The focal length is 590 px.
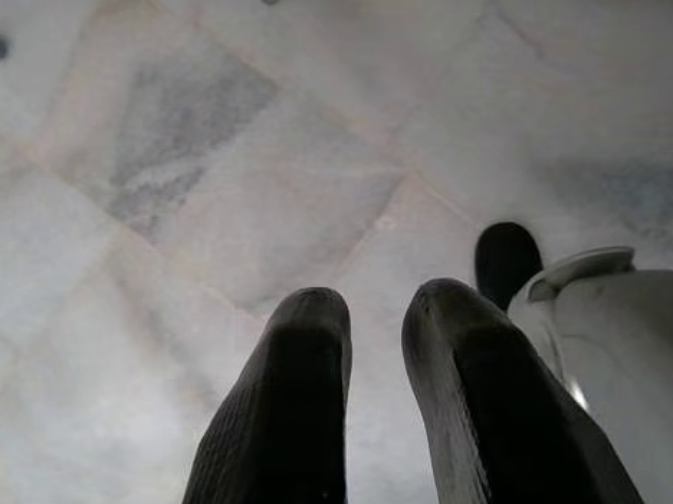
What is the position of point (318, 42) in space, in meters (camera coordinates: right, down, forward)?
(-0.020, -0.236, 0.657)

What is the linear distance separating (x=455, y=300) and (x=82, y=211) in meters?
0.736

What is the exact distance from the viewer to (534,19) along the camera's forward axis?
0.610 meters

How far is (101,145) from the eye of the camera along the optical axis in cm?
72.5

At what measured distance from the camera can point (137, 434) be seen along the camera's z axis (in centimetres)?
73.7

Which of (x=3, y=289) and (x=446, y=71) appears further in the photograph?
(x=3, y=289)

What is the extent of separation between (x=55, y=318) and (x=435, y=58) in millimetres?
571

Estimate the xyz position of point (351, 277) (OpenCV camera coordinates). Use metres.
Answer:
(0.017, 0.030, 0.667)

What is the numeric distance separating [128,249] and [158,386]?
17.7 cm

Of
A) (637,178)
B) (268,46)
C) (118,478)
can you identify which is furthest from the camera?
(118,478)

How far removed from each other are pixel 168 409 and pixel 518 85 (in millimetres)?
560

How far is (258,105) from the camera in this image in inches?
26.69

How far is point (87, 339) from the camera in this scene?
0.744 m

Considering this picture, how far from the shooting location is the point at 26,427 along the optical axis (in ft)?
2.547

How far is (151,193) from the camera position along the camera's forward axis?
28.07 inches

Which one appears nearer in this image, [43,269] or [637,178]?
[637,178]

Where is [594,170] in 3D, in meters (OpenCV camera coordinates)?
(0.270, -0.086, 0.609)

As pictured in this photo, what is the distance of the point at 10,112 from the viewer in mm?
756

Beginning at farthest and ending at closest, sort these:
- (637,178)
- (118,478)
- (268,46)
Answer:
(118,478) > (268,46) > (637,178)

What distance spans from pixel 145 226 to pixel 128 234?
0.087ft

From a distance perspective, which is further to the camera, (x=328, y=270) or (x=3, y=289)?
(x=3, y=289)

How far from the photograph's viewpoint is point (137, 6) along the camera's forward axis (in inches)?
27.63

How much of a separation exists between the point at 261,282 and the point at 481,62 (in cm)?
34.7
